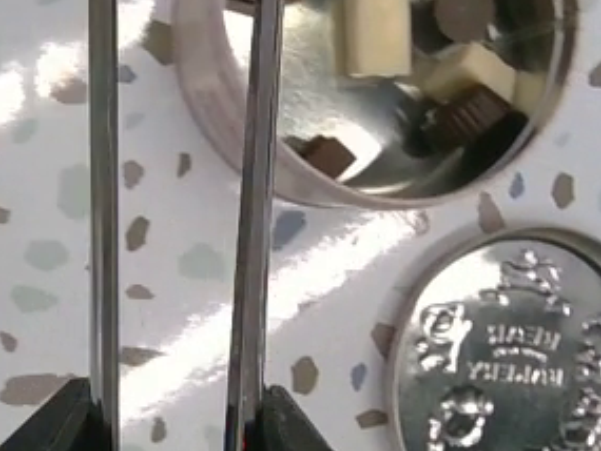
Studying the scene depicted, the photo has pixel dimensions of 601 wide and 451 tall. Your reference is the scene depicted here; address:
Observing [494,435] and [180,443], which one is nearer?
[180,443]

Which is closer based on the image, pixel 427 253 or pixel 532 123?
pixel 532 123

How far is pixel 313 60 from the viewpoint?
33.1cm

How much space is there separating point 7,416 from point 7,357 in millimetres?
22

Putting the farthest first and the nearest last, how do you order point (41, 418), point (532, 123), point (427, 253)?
point (427, 253) > point (532, 123) > point (41, 418)

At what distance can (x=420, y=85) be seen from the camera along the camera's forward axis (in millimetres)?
344

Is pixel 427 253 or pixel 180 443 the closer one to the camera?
pixel 180 443

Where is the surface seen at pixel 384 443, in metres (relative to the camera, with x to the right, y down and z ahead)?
(0.035, 0.093, 0.352)

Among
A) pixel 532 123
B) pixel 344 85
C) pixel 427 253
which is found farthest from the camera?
pixel 427 253

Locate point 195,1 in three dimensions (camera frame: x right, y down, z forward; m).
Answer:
(-0.037, -0.077, 0.285)

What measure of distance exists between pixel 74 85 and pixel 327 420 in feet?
0.554

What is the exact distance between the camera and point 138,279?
12.31 inches

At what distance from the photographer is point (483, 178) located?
299 mm

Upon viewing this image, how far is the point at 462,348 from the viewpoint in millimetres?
363

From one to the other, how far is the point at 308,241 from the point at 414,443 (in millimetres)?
100

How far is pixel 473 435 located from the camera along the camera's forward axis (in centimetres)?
36.5

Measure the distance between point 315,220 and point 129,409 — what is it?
106 mm

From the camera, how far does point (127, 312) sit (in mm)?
311

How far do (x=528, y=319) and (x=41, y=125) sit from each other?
0.225m

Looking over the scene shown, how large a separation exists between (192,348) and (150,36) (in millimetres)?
122

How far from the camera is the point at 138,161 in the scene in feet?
1.024

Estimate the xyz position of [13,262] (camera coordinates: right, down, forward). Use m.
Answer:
(-0.106, 0.014, 0.296)

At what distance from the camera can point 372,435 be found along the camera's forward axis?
0.350 metres
